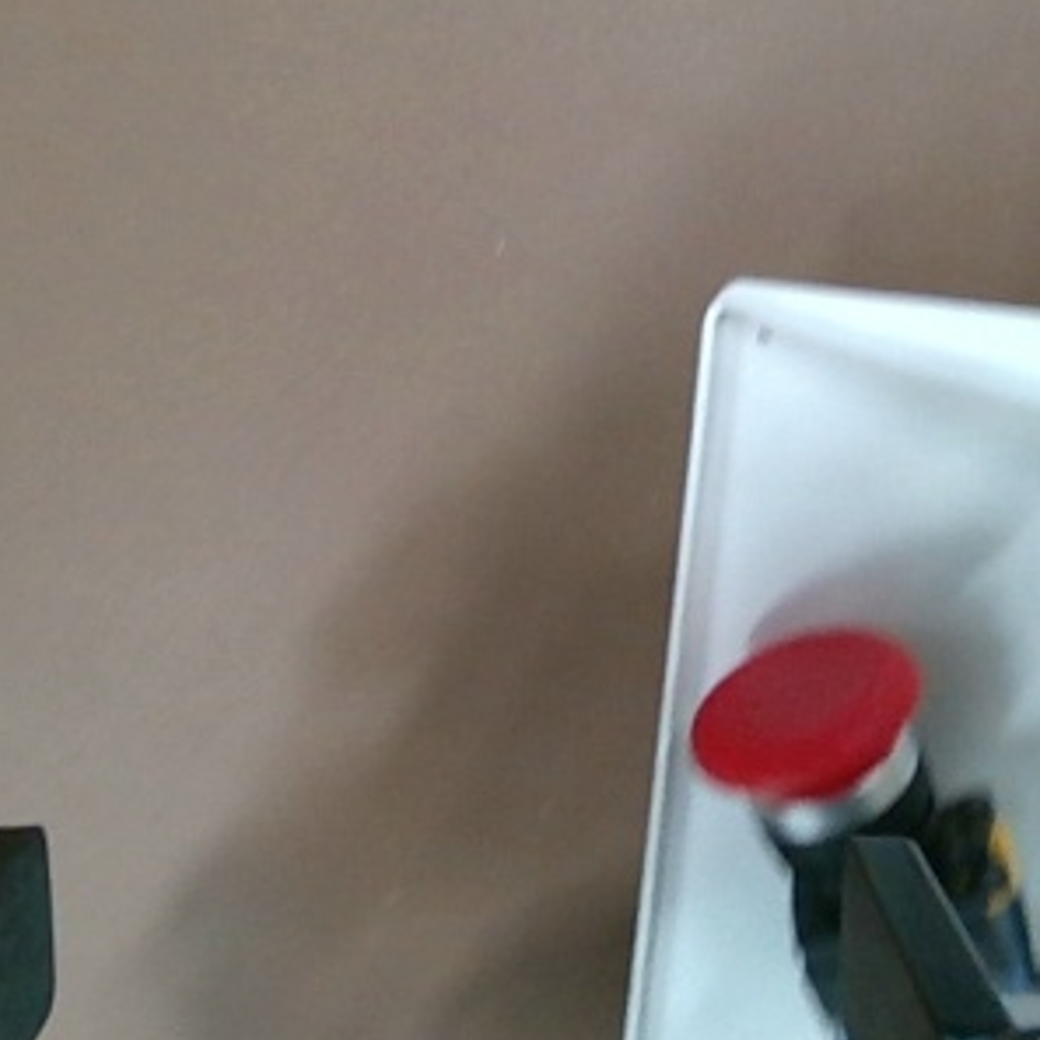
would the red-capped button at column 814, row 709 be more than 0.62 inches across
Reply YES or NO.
YES

